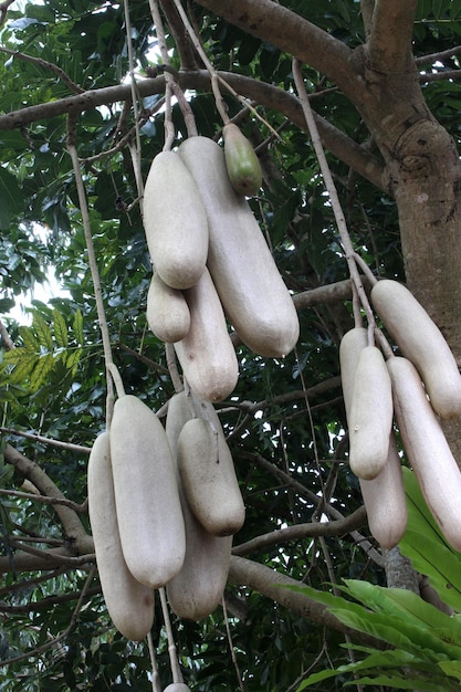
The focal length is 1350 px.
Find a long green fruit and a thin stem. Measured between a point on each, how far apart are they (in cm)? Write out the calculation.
Long green fruit: pixel (198, 542), depth ≈ 249.3 cm
Thin stem: pixel (331, 189), depth ≈ 271.4 cm
Difference in the image plane ≈ 72.6 cm
Depth difference = 271.4 − 249.3 = 22.1 cm
Distance = √(difference in the image plane² + depth difference²) = √(72.6² + 22.1²) = 75.9 cm
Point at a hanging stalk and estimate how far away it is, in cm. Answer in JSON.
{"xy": [92, 258], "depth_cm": 287.6}
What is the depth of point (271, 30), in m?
3.501
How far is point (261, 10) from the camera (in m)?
3.449
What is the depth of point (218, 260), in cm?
245.8
